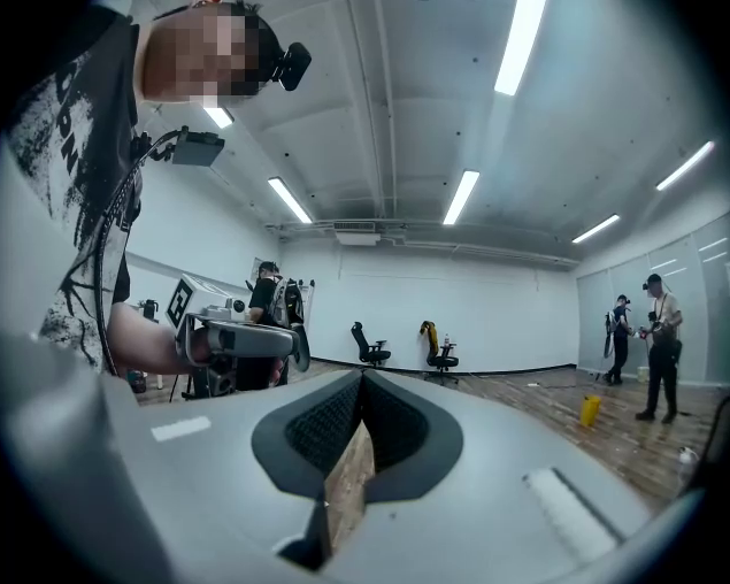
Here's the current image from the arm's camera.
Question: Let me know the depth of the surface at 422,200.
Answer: 324 cm

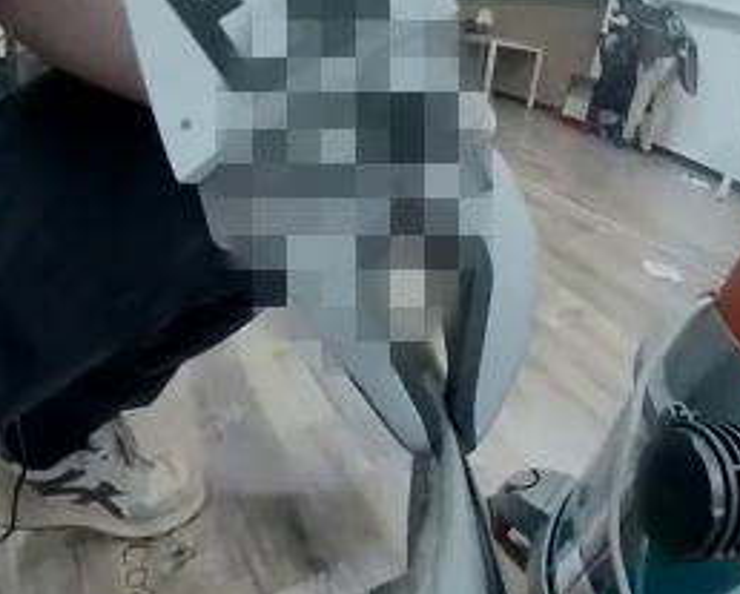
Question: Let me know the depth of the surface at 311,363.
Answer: 77 cm

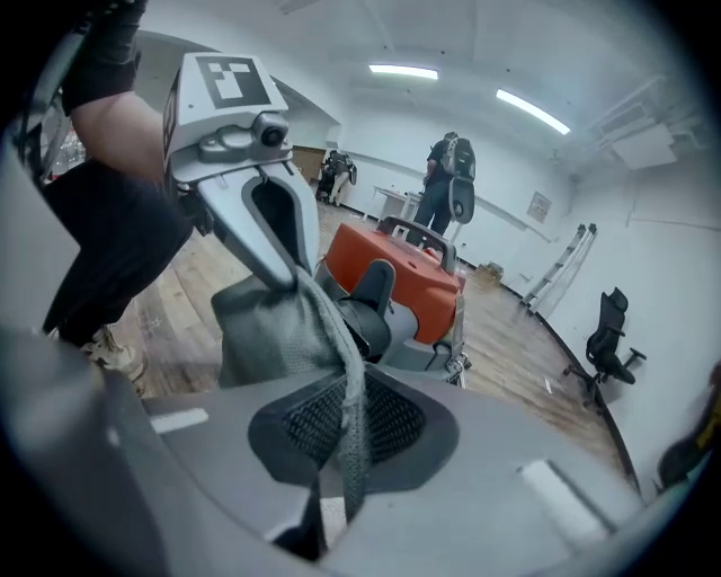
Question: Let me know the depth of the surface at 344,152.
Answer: 371 cm

